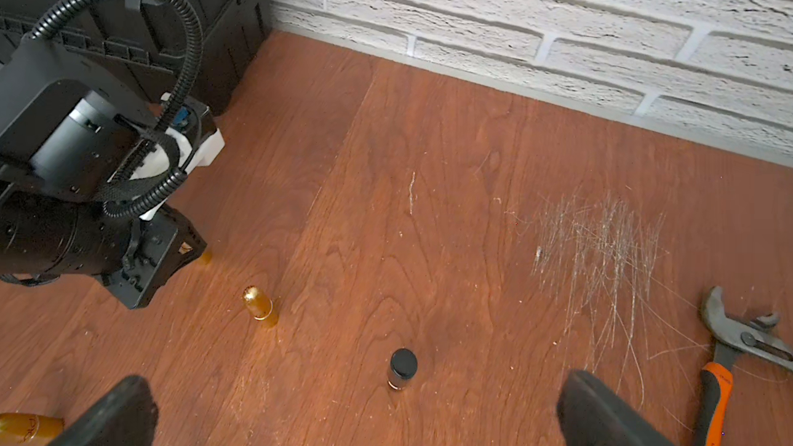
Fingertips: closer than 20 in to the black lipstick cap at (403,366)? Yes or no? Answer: yes
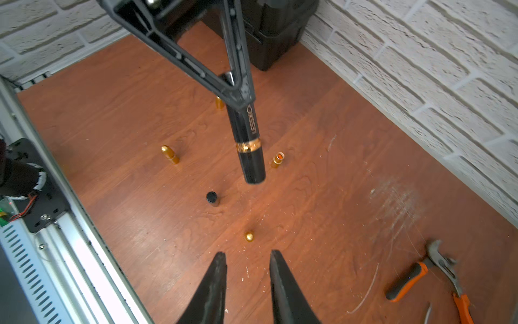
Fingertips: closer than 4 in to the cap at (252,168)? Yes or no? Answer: yes
